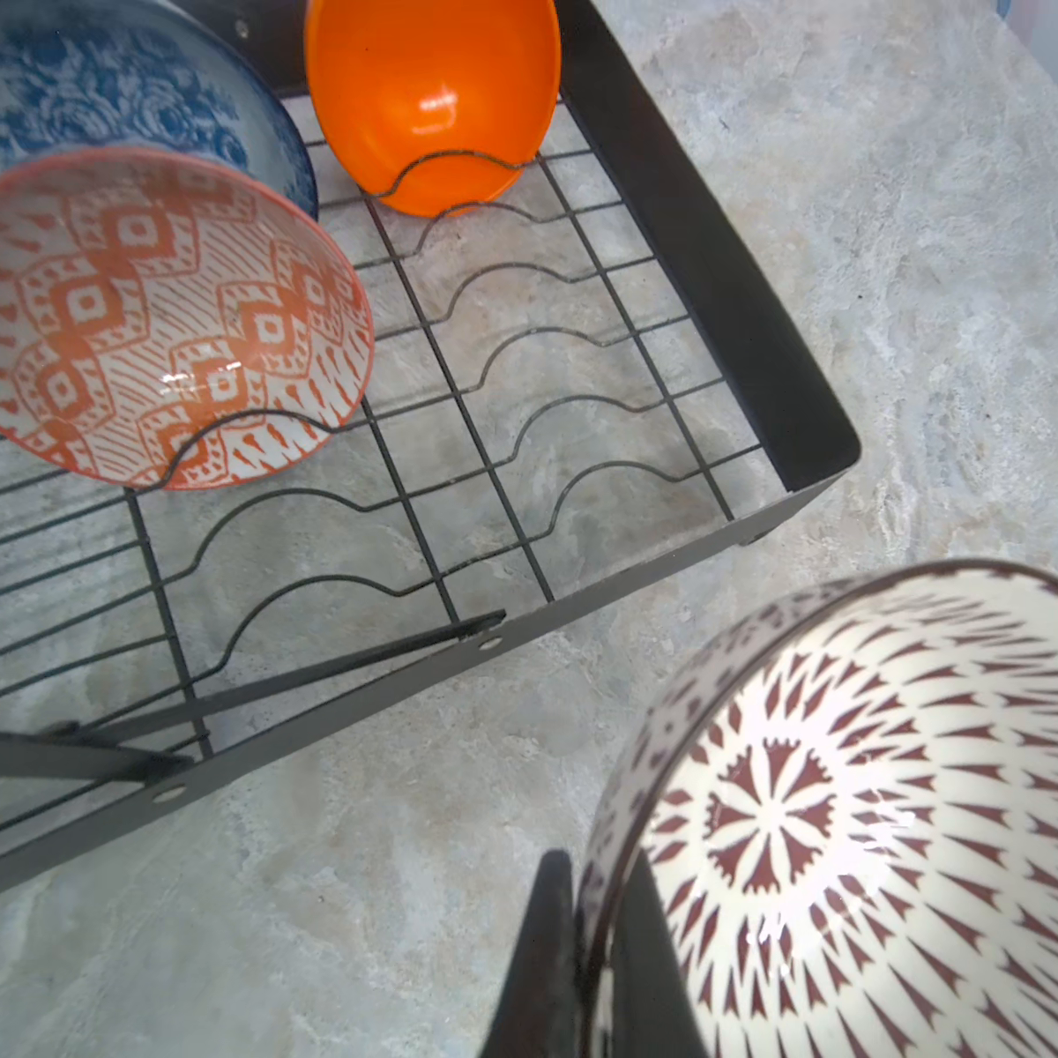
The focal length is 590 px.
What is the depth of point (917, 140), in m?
0.411
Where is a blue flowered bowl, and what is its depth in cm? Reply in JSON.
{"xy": [17, 78], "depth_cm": 19.9}
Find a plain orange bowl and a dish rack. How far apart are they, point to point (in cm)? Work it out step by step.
Plain orange bowl: pixel (428, 75), depth: about 27.3 cm
Dish rack: pixel (47, 648), depth: about 21.7 cm
Gap across the image: about 26.8 cm
Depth gap = 27.3 - 21.7 = 5.6 cm
Straight-line distance = sqrt(gap across the image^2 + depth gap^2) = sqrt(26.8^2 + 5.6^2) = 27.4 cm
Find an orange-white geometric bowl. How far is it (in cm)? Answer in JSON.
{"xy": [140, 302], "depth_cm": 21.4}
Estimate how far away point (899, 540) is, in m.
0.305
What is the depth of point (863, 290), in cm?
35.7
